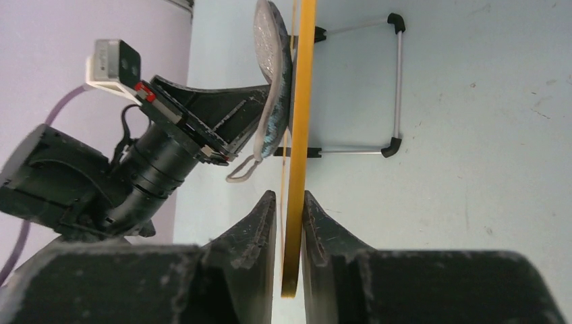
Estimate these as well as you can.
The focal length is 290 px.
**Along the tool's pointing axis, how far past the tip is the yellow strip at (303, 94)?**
0.9 inches in the pointing direction.

